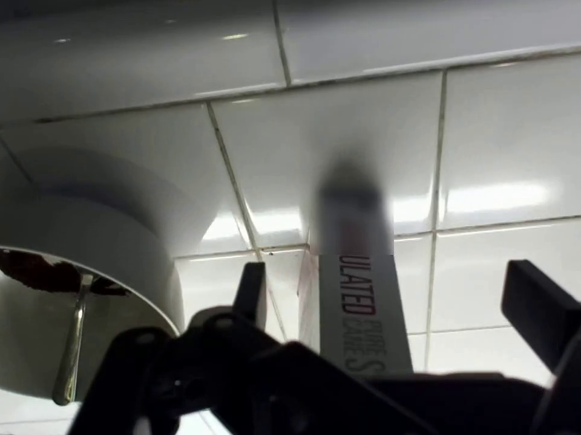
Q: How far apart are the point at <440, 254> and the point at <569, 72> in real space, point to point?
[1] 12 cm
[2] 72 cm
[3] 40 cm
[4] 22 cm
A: 1
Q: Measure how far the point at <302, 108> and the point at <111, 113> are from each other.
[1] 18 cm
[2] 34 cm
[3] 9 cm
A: 3
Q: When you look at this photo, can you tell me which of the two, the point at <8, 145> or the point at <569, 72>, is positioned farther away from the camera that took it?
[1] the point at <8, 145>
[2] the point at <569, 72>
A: 1
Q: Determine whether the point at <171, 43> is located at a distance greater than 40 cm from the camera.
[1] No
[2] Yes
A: 1
